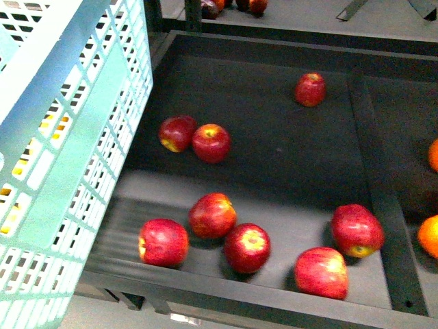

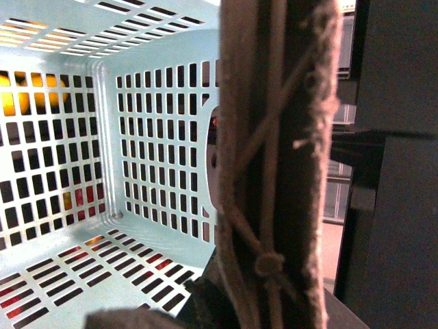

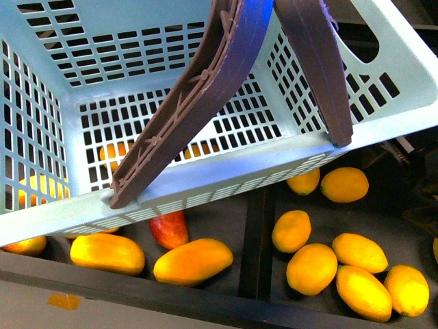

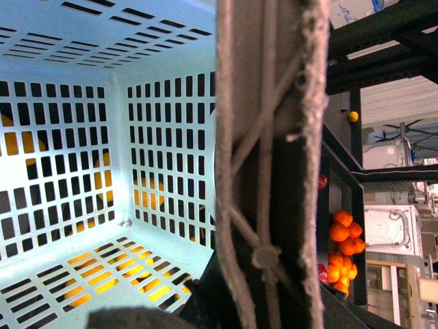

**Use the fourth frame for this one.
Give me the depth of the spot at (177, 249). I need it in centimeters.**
32.0 centimetres

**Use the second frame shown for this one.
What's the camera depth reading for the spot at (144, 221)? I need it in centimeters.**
35.5 centimetres

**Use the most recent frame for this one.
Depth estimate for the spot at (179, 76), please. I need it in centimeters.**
27.5 centimetres

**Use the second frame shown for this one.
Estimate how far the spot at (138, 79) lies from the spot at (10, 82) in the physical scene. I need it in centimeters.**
11.9 centimetres

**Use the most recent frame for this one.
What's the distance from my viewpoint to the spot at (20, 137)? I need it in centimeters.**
25.8 centimetres

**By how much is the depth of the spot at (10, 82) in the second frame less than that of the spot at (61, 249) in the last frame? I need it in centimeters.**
5.2 centimetres

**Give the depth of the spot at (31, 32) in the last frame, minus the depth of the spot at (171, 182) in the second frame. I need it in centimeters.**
-14.9 centimetres

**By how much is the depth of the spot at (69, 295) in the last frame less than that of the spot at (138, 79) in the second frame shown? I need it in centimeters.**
4.7 centimetres

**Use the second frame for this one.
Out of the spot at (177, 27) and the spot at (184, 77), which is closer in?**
The spot at (177, 27)

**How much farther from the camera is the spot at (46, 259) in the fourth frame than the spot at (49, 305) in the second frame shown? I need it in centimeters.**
4.9 centimetres

